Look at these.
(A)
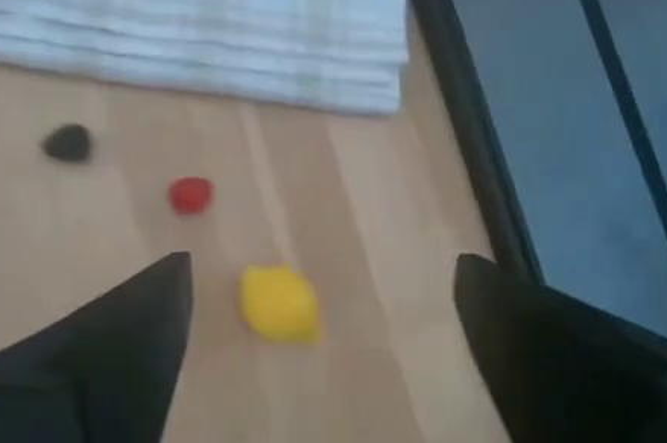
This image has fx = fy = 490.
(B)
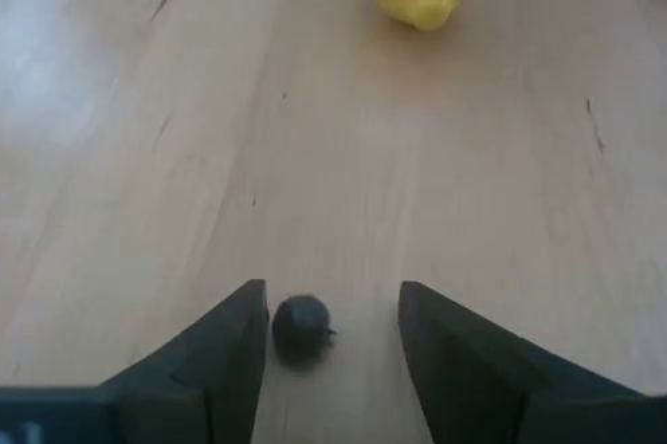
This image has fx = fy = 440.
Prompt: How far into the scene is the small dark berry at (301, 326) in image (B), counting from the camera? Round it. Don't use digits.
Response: Ten centimetres

